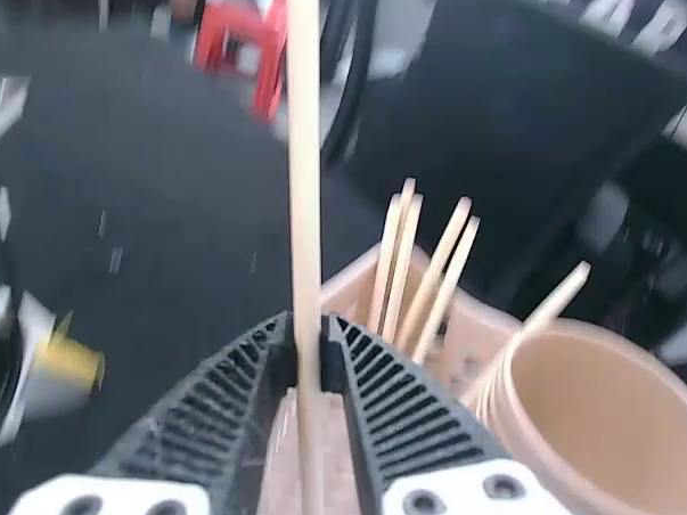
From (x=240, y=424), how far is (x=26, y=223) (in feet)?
1.212

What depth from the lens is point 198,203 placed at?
459 millimetres

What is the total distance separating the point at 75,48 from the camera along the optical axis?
601mm

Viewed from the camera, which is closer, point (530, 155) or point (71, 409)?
point (71, 409)

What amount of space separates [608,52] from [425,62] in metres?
0.202

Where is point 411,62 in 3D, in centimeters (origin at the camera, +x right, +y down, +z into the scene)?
(8.5, -24.2, 63.7)

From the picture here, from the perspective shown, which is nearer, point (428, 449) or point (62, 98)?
point (428, 449)

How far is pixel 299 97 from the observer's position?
0.107 meters

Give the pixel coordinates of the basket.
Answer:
(359, 286)

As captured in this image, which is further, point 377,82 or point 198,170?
point 377,82

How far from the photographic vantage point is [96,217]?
412 mm

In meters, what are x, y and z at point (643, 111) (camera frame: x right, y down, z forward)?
(0.306, -0.150, 0.528)

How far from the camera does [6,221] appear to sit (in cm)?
38.3

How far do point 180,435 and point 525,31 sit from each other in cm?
58.4

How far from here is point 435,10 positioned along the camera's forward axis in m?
0.594

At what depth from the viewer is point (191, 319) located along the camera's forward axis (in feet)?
1.195

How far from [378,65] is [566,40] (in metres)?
0.226

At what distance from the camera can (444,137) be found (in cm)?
65.9
